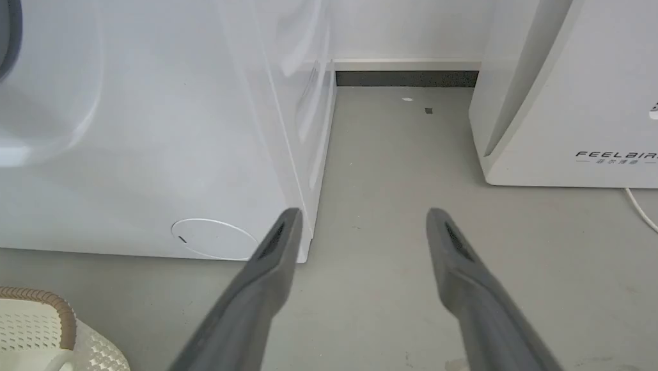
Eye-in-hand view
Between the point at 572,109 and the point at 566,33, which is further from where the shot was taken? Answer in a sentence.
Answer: Between the point at 566,33 and the point at 572,109, the greater distance from the camera belongs to the point at 572,109.
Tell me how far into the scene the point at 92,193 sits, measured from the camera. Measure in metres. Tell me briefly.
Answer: The point at 92,193 sits 0.375 meters from the camera.
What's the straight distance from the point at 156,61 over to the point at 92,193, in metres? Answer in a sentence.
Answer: The point at 92,193 lies at a distance from the point at 156,61 of about 0.225 meters.
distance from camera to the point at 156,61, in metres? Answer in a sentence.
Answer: From the viewpoint of this photo, the point at 156,61 is 0.235 meters away.
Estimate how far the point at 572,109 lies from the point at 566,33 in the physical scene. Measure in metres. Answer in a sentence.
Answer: The real-world distance between the point at 566,33 and the point at 572,109 is approximately 0.113 meters.
